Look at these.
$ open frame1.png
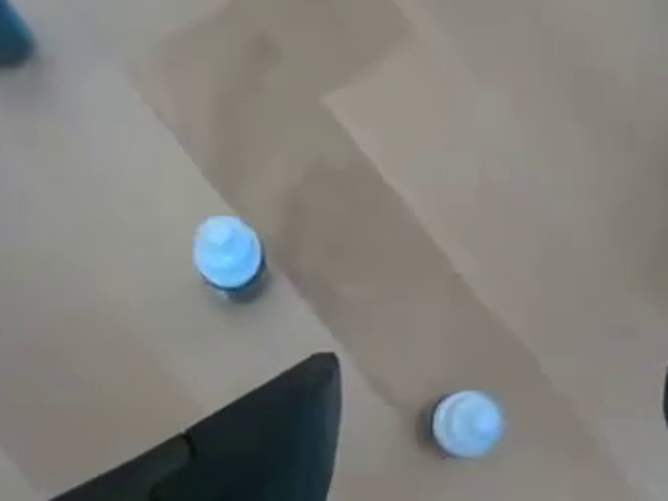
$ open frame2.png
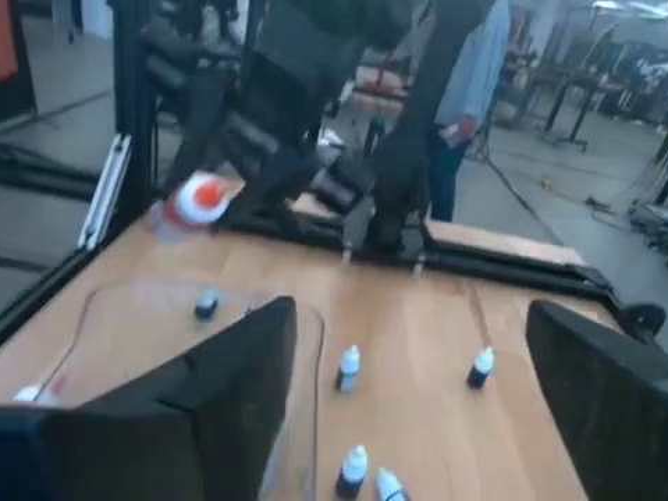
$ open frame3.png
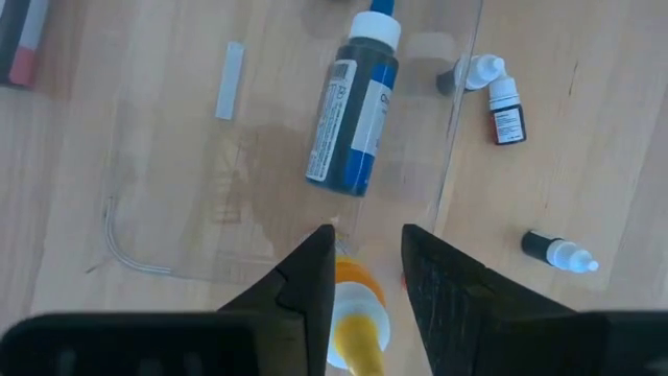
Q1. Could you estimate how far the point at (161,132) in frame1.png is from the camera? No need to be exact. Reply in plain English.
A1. In camera coordinates, the point at (161,132) in frame1.png has a depth of 23 cm.

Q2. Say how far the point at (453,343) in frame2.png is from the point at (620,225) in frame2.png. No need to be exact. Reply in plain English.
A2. Going straight from the point at (453,343) in frame2.png to the point at (620,225) in frame2.png covers 416 cm.

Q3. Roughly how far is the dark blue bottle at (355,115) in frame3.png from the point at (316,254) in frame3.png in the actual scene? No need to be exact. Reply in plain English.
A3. A straight line from the dark blue bottle at (355,115) in frame3.png to the point at (316,254) in frame3.png would be 10 cm long.

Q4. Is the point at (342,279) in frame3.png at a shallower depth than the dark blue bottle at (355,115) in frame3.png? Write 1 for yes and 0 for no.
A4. 1

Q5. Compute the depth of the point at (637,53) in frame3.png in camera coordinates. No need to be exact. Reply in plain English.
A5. By my estimate, the point at (637,53) in frame3.png is 24 cm from the camera.

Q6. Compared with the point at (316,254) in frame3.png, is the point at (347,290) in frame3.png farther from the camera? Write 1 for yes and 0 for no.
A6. 1

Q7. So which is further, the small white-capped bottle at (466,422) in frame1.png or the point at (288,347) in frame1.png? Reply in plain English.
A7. Comparing how far the small white-capped bottle at (466,422) in frame1.png and the point at (288,347) in frame1.png are from the camera, the farther is the point at (288,347) in frame1.png.

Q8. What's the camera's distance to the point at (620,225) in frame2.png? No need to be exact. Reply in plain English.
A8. The point at (620,225) in frame2.png appears at a camera distance of 388 cm.

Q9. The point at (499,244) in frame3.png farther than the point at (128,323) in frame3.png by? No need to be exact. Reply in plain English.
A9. Measured from the camera, the point at (499,244) in frame3.png sits behind the point at (128,323) in frame3.png by 20 cm.

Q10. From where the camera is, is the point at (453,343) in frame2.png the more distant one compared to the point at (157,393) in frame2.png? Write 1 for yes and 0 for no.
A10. 1

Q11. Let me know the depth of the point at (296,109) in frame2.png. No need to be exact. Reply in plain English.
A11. Along the camera's viewing axis, the point at (296,109) in frame2.png is 31 cm out.

